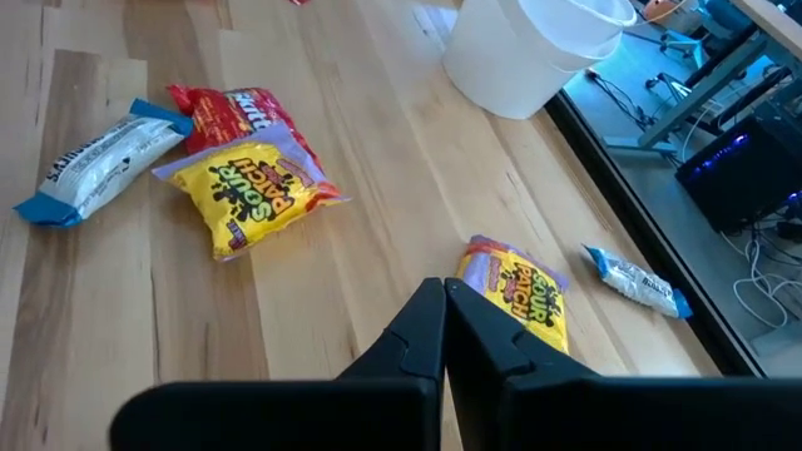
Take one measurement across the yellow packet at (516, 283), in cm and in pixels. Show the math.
Actual size ≈ 7.2 cm
Opposite edges: (466, 249), (565, 317)
Apparent size = √((565 - 466)² + (317 - 249)²) = 120 px
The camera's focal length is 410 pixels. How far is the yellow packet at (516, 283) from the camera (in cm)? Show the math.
Depth = focal length × actual size / apparent size = 410 × 7.2 / 120 = 24.6 cm
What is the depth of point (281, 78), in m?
0.29
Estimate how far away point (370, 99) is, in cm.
32.4
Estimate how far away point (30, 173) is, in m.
0.19
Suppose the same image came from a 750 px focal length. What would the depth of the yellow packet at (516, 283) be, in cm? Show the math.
Depth = focal length × actual size / apparent size = 750 × 7.2 / 120 = 45.0 cm
